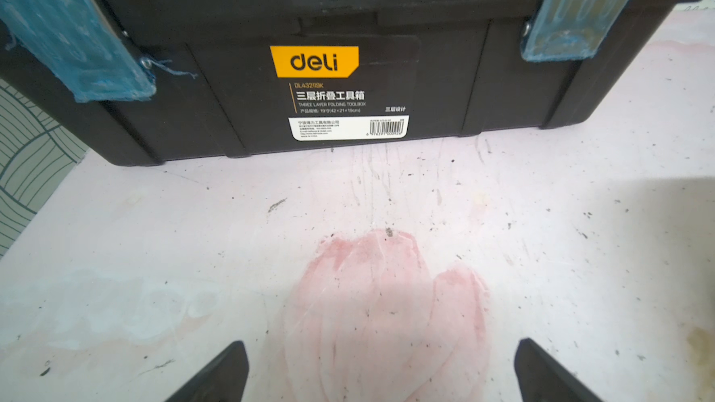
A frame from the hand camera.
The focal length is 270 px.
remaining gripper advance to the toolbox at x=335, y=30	106 millimeters
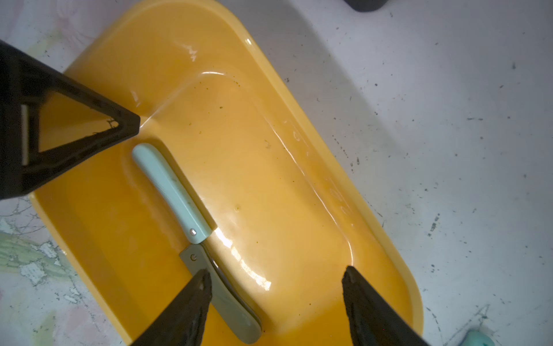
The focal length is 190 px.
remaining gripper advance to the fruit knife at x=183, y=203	75 millimeters
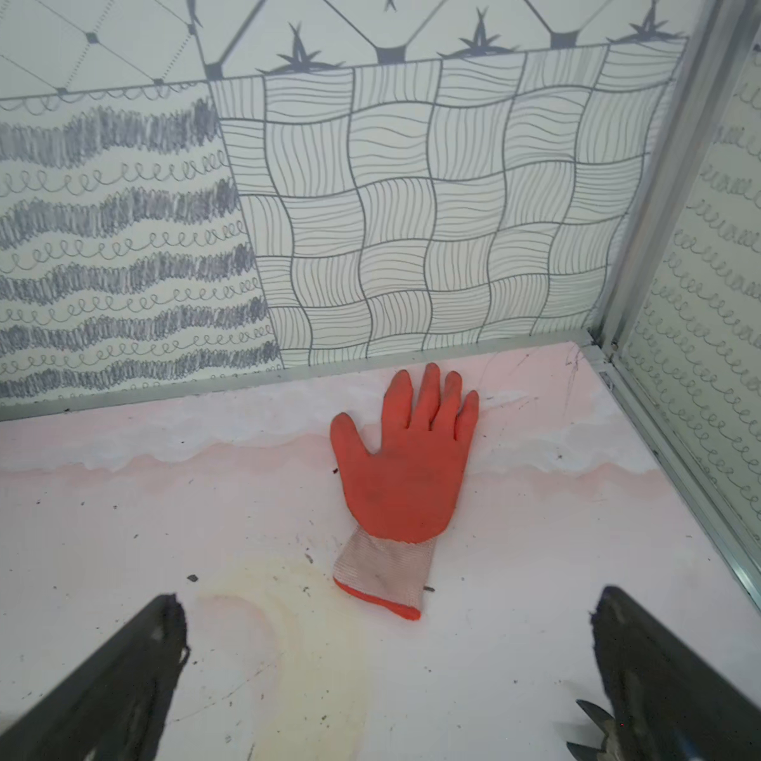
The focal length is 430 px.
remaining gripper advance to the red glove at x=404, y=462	237 millimeters
